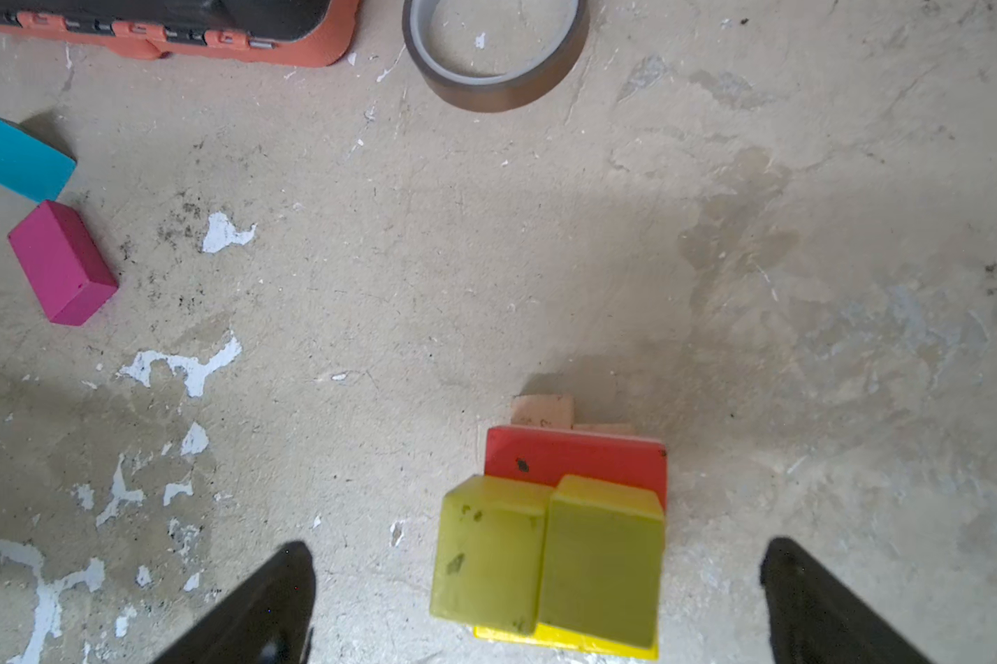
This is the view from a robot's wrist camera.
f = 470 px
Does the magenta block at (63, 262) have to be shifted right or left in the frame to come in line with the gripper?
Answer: right
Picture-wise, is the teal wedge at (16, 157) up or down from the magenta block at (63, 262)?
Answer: up
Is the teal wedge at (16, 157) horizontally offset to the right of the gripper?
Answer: no
